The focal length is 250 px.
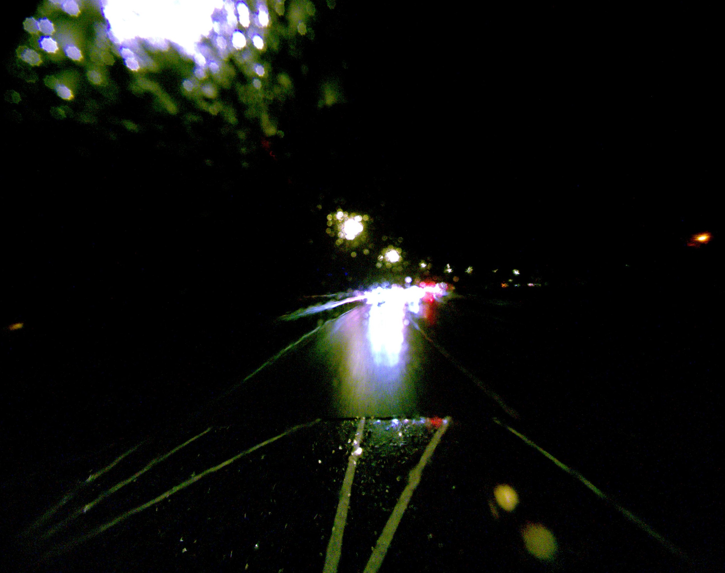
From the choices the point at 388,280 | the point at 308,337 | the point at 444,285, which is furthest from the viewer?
the point at 444,285

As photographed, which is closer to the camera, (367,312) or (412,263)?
(412,263)

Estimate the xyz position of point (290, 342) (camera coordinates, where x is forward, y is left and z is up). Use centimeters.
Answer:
(766, 221, -161)

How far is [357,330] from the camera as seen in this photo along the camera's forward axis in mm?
10163

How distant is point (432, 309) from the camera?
17883 millimetres

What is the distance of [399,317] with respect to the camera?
1364 cm

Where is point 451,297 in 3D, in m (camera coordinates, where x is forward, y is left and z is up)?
(24.32, -8.38, -0.82)

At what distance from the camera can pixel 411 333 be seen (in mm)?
9117

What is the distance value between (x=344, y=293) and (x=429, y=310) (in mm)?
15701

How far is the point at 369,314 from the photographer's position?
15.7 meters

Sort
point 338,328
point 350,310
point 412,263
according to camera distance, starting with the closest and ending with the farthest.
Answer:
point 412,263, point 338,328, point 350,310

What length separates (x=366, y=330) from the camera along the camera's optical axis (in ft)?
33.4

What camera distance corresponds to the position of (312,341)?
8.20 meters

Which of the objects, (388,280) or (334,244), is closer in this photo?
(388,280)

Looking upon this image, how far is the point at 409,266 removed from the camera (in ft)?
7.16

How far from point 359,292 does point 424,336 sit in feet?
101

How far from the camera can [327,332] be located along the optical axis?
383 inches

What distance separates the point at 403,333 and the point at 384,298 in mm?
15229

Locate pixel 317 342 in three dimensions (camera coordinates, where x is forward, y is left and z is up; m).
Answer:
(8.06, 1.45, -1.67)

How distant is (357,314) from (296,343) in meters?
8.15

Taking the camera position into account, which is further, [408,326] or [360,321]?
[360,321]

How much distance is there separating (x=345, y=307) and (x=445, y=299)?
12.0 m

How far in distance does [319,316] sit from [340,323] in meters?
1.55
